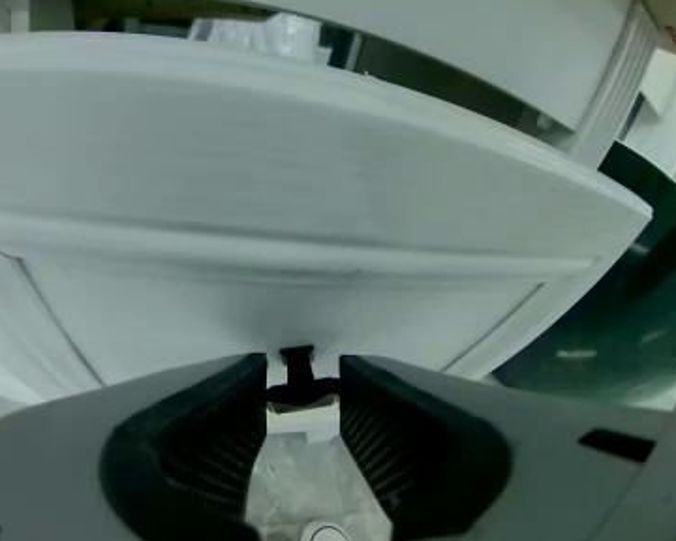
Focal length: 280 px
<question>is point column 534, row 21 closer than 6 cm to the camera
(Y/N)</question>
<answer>N</answer>
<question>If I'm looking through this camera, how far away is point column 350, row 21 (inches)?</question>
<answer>2.9 in</answer>
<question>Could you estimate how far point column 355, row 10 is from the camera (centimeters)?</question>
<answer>7.1 cm</answer>
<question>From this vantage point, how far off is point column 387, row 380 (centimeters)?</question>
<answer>8.5 cm</answer>
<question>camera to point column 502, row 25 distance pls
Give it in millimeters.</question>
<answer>82 mm</answer>
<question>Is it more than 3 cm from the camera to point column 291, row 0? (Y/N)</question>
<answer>Y</answer>
